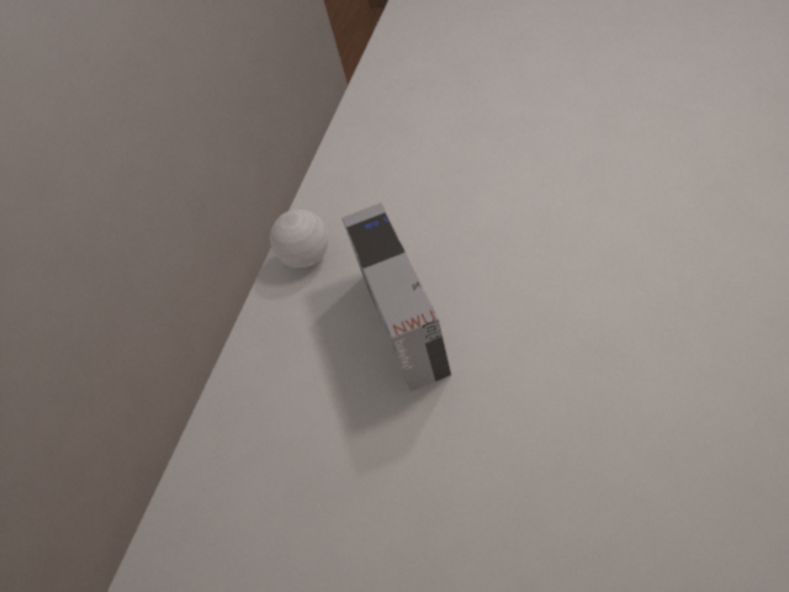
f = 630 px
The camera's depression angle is 52 deg.
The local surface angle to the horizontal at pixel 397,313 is 0 deg.
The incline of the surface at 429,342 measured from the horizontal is 90 deg.
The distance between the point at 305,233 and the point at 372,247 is 10.0 cm.
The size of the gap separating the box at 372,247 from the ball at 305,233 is 3.9 cm.
